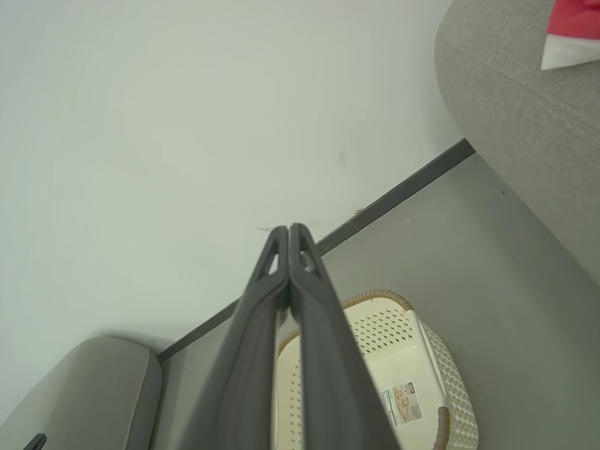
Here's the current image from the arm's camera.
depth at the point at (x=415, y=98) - 56.0 centimetres
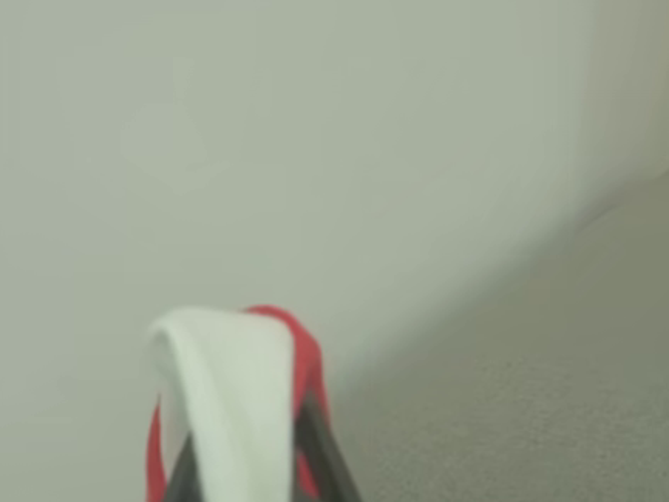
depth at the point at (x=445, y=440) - 55.6 centimetres
